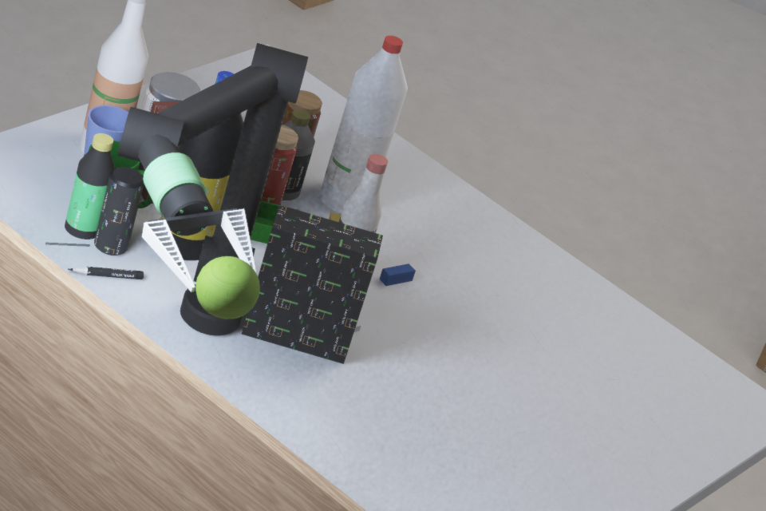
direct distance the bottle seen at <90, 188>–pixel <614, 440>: 0.88 m
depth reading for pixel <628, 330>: 3.75 m
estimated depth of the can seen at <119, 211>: 3.50 m
